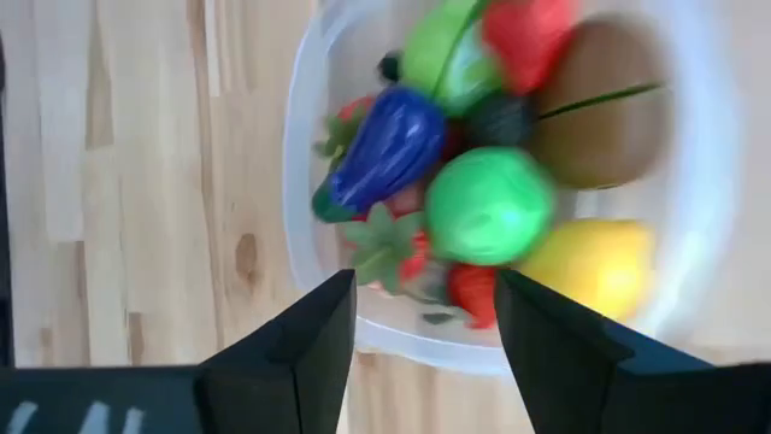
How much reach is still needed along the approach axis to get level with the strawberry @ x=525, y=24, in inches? 1.9 in
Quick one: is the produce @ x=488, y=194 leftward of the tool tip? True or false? False
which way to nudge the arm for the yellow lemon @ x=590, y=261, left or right Right
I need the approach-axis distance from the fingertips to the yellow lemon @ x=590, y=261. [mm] 29 mm
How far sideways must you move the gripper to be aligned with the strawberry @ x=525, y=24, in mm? Right: 33 mm
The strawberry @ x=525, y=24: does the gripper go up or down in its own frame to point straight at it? Up
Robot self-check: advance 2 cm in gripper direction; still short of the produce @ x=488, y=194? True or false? True
